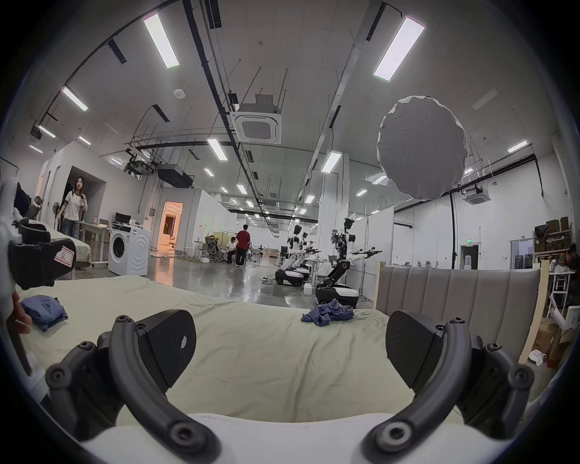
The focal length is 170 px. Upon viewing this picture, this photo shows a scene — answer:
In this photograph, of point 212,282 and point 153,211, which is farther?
point 153,211

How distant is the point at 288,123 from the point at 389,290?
6.328 metres

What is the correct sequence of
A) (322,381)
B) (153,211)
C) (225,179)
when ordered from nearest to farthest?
(322,381)
(153,211)
(225,179)

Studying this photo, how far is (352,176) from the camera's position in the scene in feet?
25.736

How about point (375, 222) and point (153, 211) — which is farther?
point (153, 211)

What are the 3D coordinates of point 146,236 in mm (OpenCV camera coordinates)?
(-2553, 84, 2358)

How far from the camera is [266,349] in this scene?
0.532m

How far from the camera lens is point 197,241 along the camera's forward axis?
6883mm

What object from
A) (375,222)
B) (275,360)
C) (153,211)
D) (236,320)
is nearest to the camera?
(275,360)

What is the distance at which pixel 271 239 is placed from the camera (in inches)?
333.20

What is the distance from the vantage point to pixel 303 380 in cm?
37.4

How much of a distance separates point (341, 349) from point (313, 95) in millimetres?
5762

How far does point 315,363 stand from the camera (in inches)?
18.35

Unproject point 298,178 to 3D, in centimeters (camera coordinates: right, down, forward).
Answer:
(42.4, -280.4, 866.3)

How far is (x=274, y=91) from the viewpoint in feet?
13.154

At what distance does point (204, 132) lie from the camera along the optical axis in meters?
5.792

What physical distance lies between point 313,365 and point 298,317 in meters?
0.487

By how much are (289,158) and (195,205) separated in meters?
4.868

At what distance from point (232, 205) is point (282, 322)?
8.666 metres

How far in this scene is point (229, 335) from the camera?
0.591 m

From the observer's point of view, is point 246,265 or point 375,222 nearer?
point 375,222

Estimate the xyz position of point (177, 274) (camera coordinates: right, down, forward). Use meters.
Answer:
(-2.644, 1.002, 3.429)

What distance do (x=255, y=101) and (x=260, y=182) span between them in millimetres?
4982
